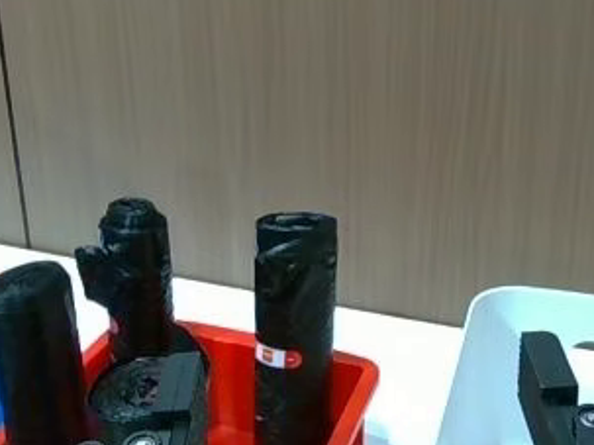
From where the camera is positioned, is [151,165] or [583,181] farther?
[151,165]

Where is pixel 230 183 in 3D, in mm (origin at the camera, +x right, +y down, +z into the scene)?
(-56, -35, 666)

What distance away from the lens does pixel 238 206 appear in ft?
2.213

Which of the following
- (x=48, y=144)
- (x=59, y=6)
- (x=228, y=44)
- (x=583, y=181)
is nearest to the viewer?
(x=583, y=181)

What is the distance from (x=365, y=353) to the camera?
2.051 feet

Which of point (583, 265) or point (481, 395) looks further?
point (583, 265)

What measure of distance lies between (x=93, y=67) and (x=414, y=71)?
0.930 feet

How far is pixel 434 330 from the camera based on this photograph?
0.646 meters

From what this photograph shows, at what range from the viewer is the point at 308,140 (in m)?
0.622

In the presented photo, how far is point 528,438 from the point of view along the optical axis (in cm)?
49.9

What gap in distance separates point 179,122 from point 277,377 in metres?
0.286

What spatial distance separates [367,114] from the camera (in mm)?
593

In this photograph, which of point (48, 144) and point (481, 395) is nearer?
point (481, 395)

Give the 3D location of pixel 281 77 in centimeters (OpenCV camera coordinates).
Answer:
(-1.2, -11.5, 60.6)

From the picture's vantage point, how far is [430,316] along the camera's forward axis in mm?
655

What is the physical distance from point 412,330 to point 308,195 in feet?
0.461

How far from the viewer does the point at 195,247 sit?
710mm

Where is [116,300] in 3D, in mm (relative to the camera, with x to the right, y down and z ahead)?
(-104, 44, 466)

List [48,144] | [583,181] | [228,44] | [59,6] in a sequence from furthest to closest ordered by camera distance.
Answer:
[48,144]
[59,6]
[228,44]
[583,181]

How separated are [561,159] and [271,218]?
237mm

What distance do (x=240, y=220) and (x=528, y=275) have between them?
24.6 cm

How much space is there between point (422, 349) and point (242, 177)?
0.205m

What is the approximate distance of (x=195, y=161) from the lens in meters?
0.669
